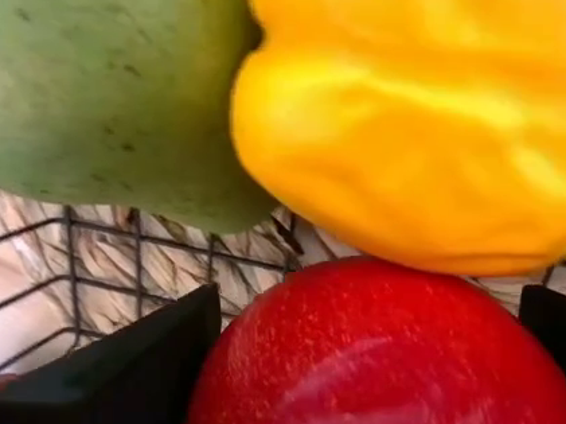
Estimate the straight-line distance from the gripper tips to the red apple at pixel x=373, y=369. 4.4cm
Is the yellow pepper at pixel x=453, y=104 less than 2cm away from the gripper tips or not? No
